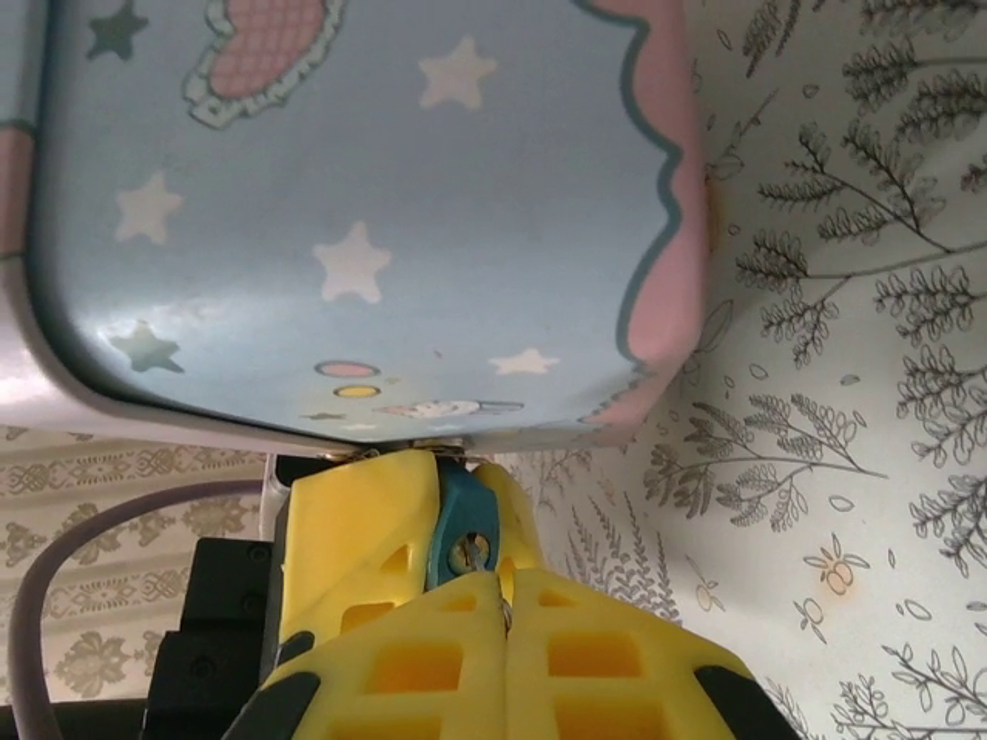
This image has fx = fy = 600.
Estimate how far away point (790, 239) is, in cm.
13.4
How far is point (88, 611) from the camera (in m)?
0.667
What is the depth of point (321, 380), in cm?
7.2
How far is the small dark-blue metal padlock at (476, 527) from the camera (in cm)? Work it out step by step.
Real span ≈ 1.2 cm
Edge pixels: (437, 524), (500, 530)
Span in pixels = √((500 − 437)² + (530 − 524)²) = 63 px
Depth = focal length × real span / span in pixels = 600 × 1.2 / 63 = 11.4 cm
